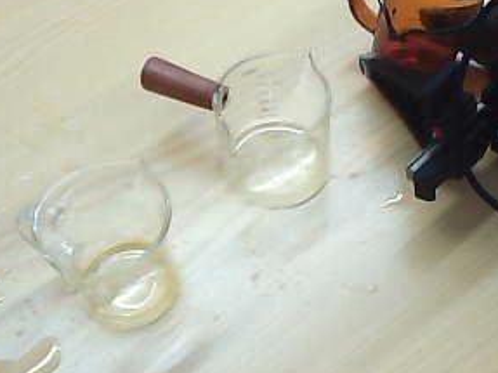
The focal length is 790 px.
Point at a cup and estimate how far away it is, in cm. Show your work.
Location: (99, 222)
Endpoints: (66, 285), (168, 198)
Span in pixels = √((168 - 66)² + (285 - 198)²) = 134 px
Actual span ≈ 7.0 cm
Depth = focal length × actual span / span in pixels = 790 × 7.0 / 134 = 41.3 cm
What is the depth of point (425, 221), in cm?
42.4
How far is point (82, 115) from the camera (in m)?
0.463
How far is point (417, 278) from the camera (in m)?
0.404
